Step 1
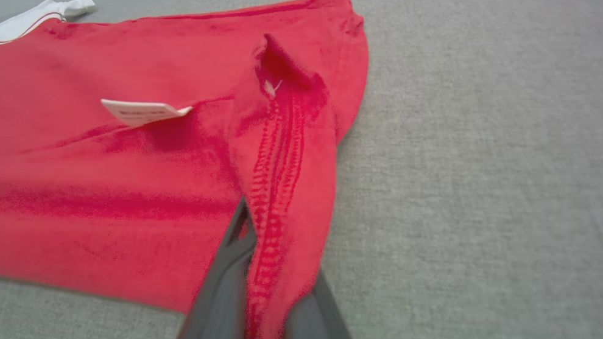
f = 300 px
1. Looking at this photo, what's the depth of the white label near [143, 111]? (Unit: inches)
approximately 5.3in
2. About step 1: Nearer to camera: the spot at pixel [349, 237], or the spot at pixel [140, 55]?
the spot at pixel [349, 237]
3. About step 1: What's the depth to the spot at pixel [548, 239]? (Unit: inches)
approximately 4.5in
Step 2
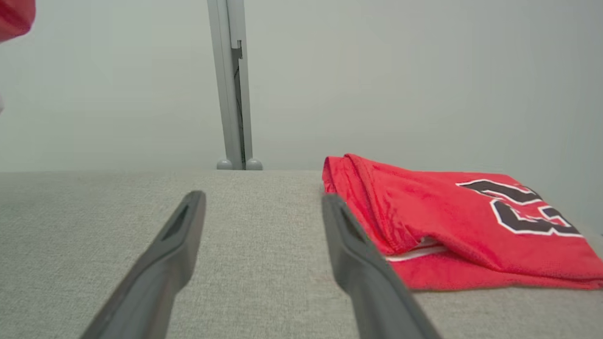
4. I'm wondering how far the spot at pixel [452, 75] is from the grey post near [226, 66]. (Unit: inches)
approximately 17.7in
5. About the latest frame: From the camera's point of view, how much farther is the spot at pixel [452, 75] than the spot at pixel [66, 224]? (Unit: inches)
approximately 13.8in
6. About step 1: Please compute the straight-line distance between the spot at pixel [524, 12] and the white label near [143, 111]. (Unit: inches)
approximately 9.7in
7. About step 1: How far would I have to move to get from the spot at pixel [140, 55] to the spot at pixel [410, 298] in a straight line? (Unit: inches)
approximately 8.8in
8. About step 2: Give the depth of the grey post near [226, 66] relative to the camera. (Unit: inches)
approximately 23.9in
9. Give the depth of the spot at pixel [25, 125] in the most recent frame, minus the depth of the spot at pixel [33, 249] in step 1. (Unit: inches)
21.2in
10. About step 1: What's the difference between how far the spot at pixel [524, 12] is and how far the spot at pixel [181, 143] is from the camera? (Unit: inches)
approximately 2.8in
